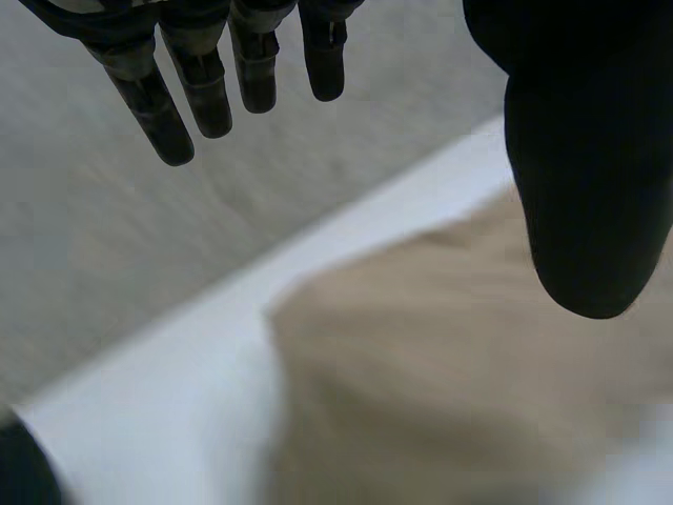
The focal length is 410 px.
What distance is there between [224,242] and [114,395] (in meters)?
0.266

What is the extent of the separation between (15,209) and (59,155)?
8.4 cm

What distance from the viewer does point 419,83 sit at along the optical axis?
772mm

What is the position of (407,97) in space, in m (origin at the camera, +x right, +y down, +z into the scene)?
(0.130, -0.294, 0.762)

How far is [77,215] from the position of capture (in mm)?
529

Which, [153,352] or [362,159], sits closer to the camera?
[153,352]

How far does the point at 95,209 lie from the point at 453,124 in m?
0.654

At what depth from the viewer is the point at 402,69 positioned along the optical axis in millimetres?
749

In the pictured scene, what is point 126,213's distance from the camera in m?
0.556

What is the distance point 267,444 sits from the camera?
0.275 meters

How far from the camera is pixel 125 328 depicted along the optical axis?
22.47 inches

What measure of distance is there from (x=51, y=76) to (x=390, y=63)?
51.8 cm

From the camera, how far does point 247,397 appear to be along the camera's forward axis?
331 mm

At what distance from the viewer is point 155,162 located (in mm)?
565

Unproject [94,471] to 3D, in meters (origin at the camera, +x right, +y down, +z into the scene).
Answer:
(-0.192, 0.171, 0.323)

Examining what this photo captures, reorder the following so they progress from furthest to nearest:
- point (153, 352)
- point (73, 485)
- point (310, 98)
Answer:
point (310, 98), point (153, 352), point (73, 485)

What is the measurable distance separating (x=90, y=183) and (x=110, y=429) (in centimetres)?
32.0

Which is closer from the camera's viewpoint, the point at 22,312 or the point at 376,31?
the point at 22,312

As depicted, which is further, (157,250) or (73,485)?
(157,250)

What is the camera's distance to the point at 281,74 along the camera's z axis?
2.086ft

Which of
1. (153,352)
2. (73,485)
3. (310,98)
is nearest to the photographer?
(73,485)

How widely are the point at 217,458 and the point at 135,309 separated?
362 millimetres

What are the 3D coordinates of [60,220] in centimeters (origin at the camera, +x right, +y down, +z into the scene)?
(-35.2, -4.5, 52.0)
